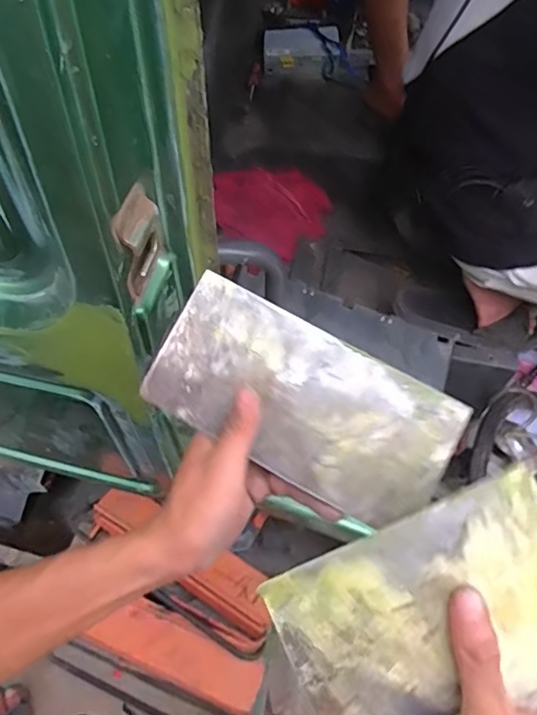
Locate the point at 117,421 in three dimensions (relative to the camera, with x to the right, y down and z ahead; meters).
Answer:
(-0.190, 0.077, 0.677)

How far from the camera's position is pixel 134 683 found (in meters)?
1.287

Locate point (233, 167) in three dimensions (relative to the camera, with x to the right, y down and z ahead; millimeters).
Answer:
(-72, -395, 1072)

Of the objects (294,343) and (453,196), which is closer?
(294,343)

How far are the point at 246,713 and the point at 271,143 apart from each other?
1.189 m

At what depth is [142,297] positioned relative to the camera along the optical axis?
0.481 meters

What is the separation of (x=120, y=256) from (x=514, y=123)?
0.486m

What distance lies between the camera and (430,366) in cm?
93.5

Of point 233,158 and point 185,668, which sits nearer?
point 233,158

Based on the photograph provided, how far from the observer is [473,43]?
599 millimetres

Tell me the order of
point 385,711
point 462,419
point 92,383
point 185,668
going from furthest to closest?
point 185,668, point 92,383, point 462,419, point 385,711

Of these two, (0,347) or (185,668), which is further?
(185,668)

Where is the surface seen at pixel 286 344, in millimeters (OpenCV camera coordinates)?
(11, -11, 377)

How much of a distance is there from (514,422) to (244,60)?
3.134 ft

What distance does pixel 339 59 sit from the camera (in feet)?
3.996

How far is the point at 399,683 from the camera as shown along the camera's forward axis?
0.338 metres

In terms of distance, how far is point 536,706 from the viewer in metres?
0.328

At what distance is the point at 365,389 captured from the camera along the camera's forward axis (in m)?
0.382

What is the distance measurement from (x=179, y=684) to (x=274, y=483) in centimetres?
102.1

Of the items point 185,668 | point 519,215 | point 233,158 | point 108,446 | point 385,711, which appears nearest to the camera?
point 385,711

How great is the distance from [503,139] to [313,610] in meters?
0.563

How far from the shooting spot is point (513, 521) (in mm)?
335

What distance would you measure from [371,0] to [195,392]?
0.987 m
